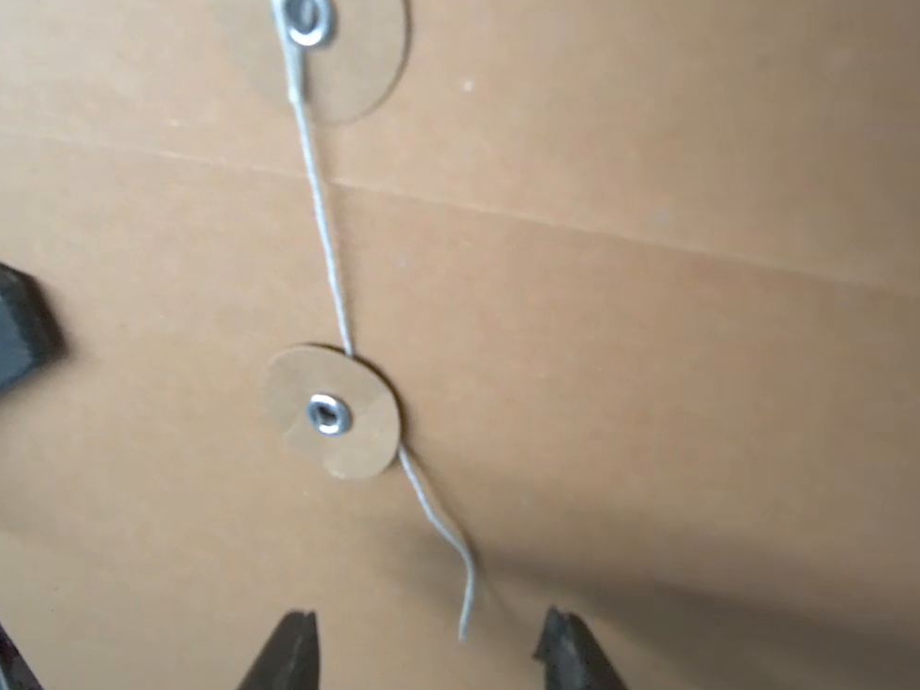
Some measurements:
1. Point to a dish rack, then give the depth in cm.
I don't see the dish rack anywhere in the frame.
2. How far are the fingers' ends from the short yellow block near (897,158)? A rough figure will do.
I can't tell, because I don't see any short yellow block.
3. Where in the image do you see the file bag, and how far from the camera (in cm)?
(810,298), 7 cm
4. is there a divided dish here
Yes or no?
No
